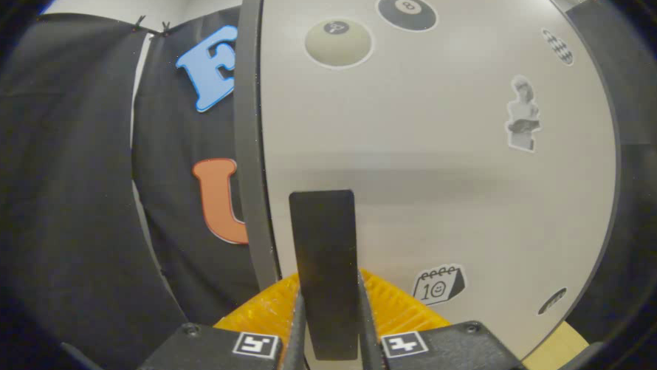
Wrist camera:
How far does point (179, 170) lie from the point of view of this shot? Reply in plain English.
The camera sees point (179, 170) at a depth of 769 millimetres.

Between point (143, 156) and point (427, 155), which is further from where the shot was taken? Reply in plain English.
Of point (427, 155) and point (143, 156), the more remote from the camera is point (143, 156).

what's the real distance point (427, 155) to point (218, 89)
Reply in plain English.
The distance of point (427, 155) from point (218, 89) is about 878 millimetres.

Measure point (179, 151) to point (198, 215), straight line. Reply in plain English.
In the real scene, point (179, 151) and point (198, 215) are separated by 293 millimetres, point to point.

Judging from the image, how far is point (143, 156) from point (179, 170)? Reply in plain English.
The distance from point (143, 156) to point (179, 170) is 215 millimetres.

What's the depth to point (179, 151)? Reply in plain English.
Point (179, 151) appears at a camera distance of 774 millimetres.

